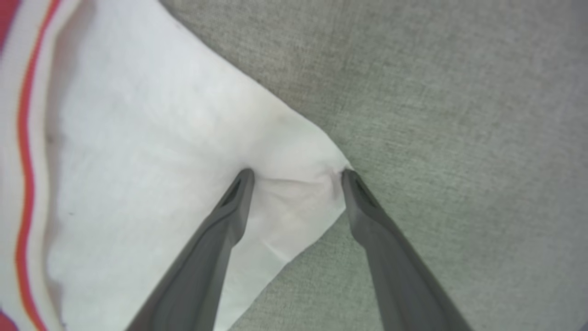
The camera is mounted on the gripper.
| shallower of the spot at pixel (x=228, y=242) and the spot at pixel (x=342, y=166) | spot at pixel (x=228, y=242) |
| the spot at pixel (x=204, y=14) range from camera (centimeters) | 10.1 |
| camera depth of the spot at pixel (x=245, y=93) (centimeters) | 10.6 |
| the spot at pixel (x=141, y=101) depth value (centimeters) | 10.4 |
